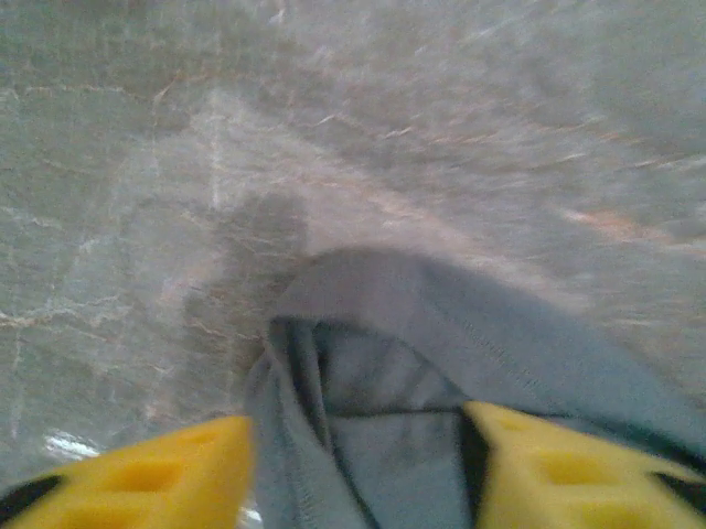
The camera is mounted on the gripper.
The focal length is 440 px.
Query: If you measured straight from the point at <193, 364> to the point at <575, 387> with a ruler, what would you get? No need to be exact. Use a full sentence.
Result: The direct distance between the point at <193, 364> and the point at <575, 387> works out to 6 inches.
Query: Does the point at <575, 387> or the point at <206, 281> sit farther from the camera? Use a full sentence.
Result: Between the point at <575, 387> and the point at <206, 281>, the more distant from the lens is the point at <575, 387>.
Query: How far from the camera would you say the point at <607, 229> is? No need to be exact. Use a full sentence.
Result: In camera coordinates, the point at <607, 229> has a depth of 7 inches.
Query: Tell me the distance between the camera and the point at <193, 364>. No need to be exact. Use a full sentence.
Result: The picture puts the point at <193, 364> at a depth of 6 inches.
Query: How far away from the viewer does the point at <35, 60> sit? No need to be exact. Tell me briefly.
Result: The point at <35, 60> sits 5 inches from the camera.
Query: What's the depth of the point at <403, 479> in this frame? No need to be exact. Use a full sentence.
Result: The point at <403, 479> lies at roughly 6 inches from the camera.
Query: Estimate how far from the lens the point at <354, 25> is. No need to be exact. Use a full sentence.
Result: The distance between the lens and the point at <354, 25> is 6 inches.
